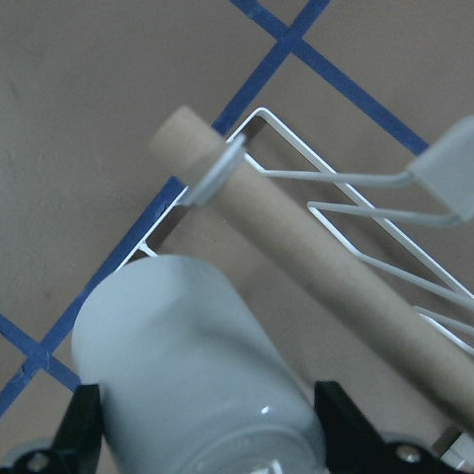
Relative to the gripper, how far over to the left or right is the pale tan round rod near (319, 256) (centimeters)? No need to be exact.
2 to the right
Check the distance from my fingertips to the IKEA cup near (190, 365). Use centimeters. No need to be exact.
3
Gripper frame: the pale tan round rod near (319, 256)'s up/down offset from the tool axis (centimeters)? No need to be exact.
6 up
